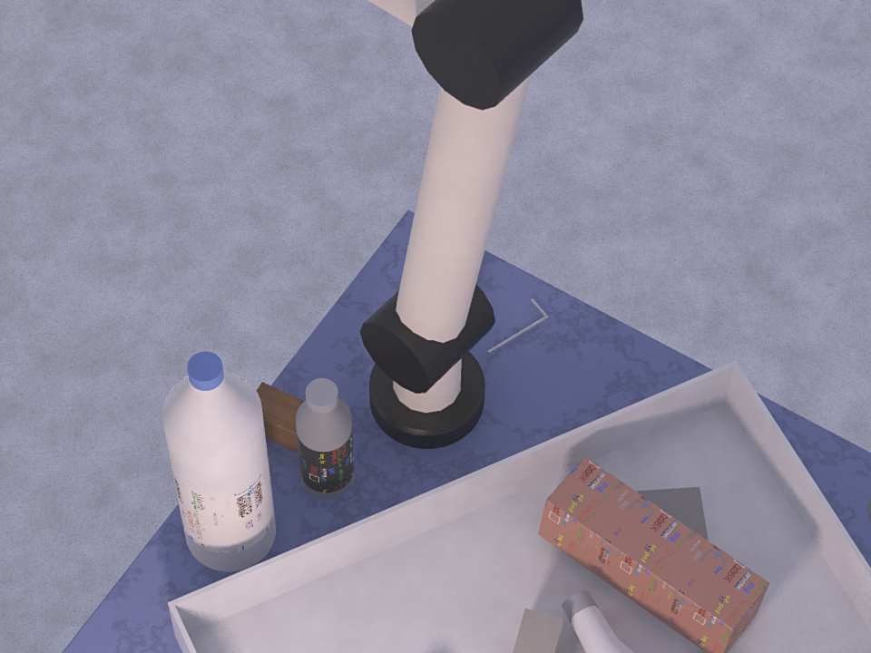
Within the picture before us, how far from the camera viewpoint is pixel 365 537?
2.056 metres

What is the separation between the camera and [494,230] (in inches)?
123.16

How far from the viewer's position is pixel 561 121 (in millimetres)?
3234

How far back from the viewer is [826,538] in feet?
6.804

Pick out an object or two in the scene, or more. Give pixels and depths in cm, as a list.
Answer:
- hex key (523, 330): 223.1 cm

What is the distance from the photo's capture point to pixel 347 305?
2.249 metres

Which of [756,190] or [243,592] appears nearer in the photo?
[243,592]

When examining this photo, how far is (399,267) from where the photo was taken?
2275 millimetres

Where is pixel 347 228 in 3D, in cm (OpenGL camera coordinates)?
(-12.7, 14.2, -312.8)

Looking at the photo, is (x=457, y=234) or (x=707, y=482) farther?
(x=707, y=482)

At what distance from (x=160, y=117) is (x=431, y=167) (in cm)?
151.7

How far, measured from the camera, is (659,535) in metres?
2.028

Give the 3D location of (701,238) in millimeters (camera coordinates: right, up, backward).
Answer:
(383, 127, -3125)

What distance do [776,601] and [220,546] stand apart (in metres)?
0.531

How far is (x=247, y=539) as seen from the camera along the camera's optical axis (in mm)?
2040

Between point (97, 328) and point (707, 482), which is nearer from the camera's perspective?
point (707, 482)

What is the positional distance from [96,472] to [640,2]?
1.131 m

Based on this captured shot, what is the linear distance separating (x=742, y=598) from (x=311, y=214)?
1.300 metres
